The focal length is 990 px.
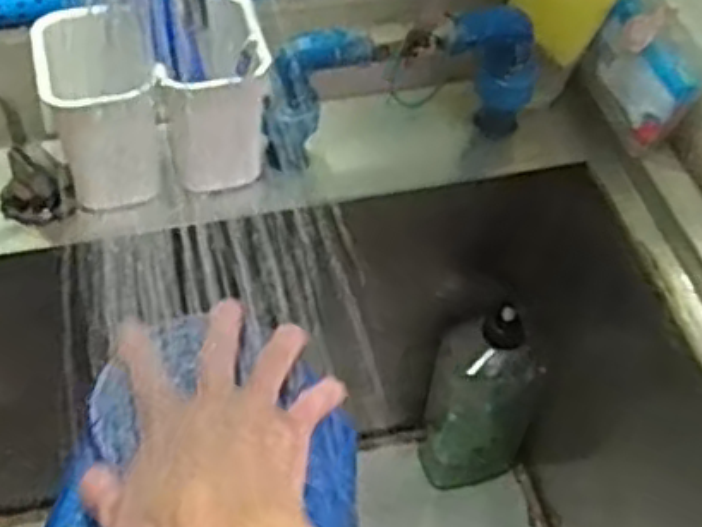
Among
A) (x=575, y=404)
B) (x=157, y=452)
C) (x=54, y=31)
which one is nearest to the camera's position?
(x=157, y=452)

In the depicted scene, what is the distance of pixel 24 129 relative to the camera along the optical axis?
2.137ft

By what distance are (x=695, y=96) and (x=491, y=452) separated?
16.44 inches

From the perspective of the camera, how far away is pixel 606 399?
103.0 centimetres

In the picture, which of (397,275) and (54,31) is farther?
(397,275)

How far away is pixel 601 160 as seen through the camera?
0.753 m

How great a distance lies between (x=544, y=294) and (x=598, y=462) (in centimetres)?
25.6

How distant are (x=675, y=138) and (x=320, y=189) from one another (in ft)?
0.875

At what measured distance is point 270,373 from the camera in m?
0.552

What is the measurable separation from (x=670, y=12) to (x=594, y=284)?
231 mm

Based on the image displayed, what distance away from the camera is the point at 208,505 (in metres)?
0.467

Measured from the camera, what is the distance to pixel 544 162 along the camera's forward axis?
0.762 metres

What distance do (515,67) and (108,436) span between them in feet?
1.237

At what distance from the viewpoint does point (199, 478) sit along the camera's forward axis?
1.570ft

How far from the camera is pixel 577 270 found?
2.720ft

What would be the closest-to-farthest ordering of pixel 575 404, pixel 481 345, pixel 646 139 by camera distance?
pixel 646 139, pixel 481 345, pixel 575 404

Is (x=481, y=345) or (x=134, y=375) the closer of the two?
(x=134, y=375)

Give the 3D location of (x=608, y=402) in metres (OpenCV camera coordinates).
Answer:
(0.262, 0.140, 1.029)

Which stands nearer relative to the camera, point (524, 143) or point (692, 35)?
point (692, 35)

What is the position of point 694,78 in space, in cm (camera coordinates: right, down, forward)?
(23.8, -12.9, 68.0)

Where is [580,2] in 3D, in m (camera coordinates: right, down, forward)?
(0.164, -0.186, 0.692)

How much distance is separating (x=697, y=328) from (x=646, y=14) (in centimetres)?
23.0

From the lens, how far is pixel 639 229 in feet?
2.340
